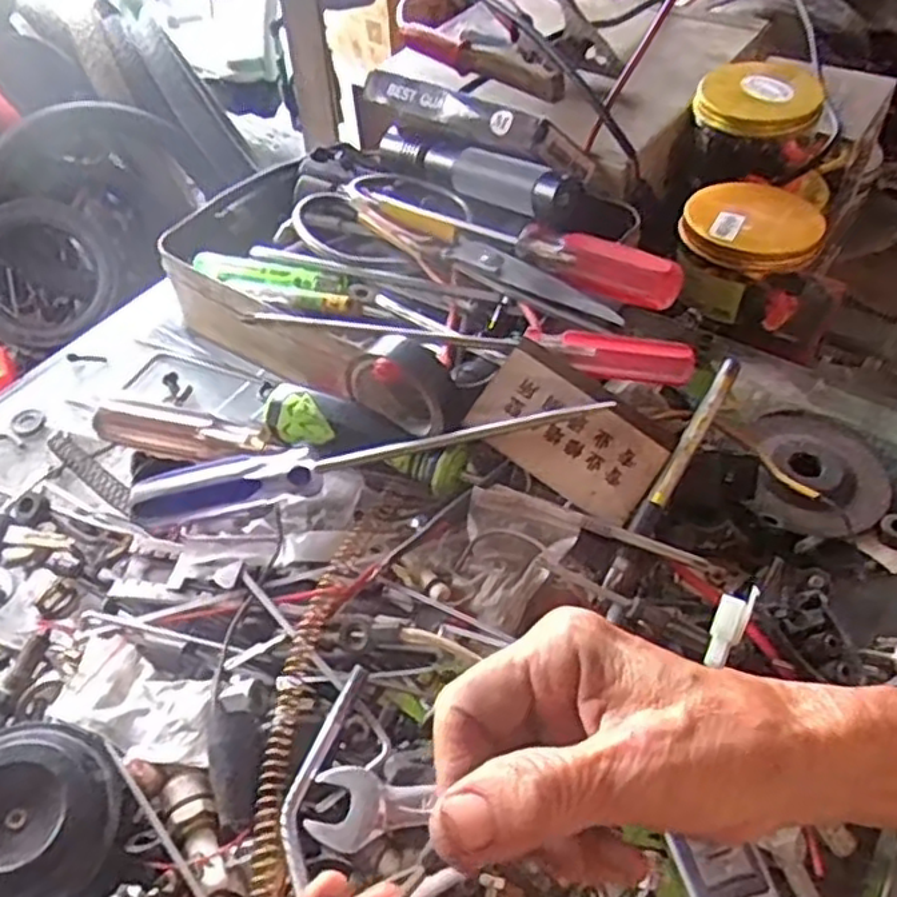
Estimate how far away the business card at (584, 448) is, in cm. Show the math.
Endpoints: (491, 378), (648, 489)
True size ≈ 9.1 cm
Apparent size = √((648 - 491)² + (489 - 378)²) = 192 px
Focal length ≈ 810 px
Distance from the camera = focal length · true size / apparent size = 810 · 9.1 / 192 = 38.4 cm
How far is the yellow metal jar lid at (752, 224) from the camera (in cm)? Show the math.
Endpoints: (684, 204), (820, 251)
True size ≈ 8.7 cm
Apparent size = √((820 - 684)² + (251 - 204)²) = 144 px
Distance from the camera = focal length · true size / apparent size = 810 · 8.7 / 144 = 48.9 cm
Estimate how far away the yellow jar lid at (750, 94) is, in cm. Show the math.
Endpoints: (691, 99), (825, 99)
True size ≈ 9.1 cm
Apparent size = 825 - 691 = 134 px
Distance from the camera = focal length · true size / apparent size = 810 · 9.1 / 134 = 55.0 cm
